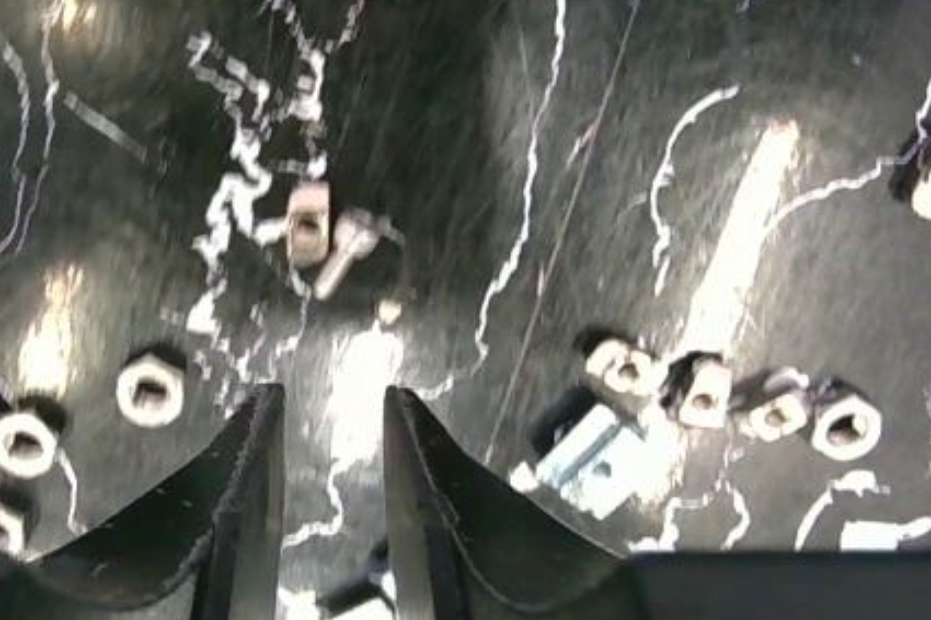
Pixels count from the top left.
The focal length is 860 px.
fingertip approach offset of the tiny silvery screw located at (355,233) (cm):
3.1
